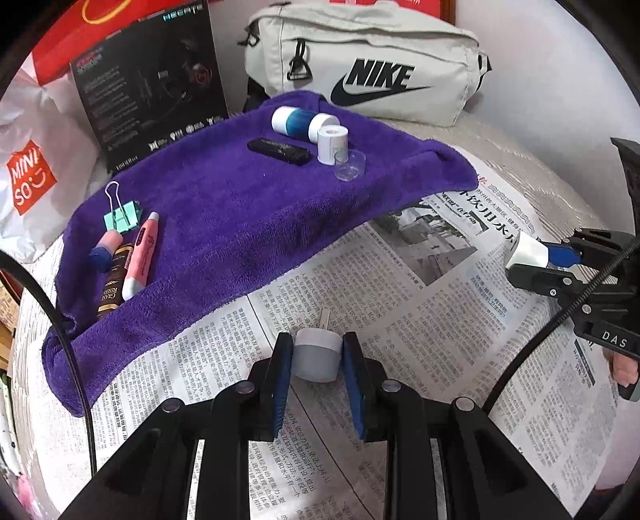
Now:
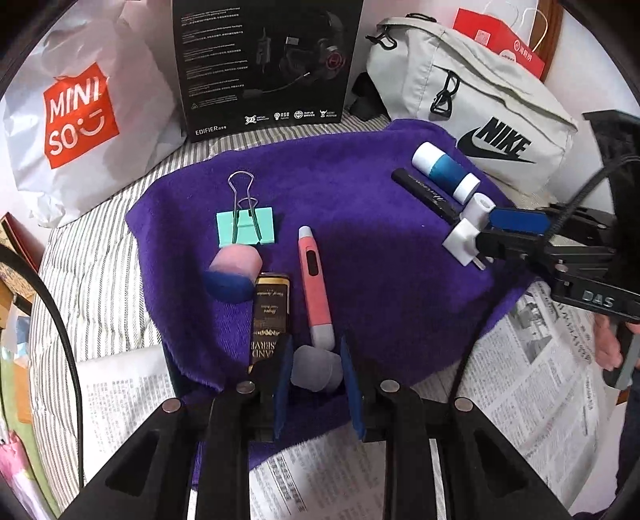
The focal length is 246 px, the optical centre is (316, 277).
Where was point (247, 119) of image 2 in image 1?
[150, 146]
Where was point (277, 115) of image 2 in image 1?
[172, 135]
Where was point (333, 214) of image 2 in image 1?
[185, 193]
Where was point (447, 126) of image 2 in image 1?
[314, 87]
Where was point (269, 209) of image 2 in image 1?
[131, 203]
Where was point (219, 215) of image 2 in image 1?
[105, 216]
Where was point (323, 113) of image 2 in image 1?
[210, 120]
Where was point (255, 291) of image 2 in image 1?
[112, 258]
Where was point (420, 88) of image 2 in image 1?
[278, 66]
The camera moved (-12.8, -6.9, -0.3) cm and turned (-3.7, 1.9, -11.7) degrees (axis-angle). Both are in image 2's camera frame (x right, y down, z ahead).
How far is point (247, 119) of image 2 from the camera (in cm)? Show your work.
In image 1: (150, 146)
Lens distortion: too large to triangulate
Depth by eye: about 25.3 cm
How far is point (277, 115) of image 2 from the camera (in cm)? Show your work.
In image 1: (172, 135)
Lens distortion: too large to triangulate
Depth by eye: about 26.4 cm
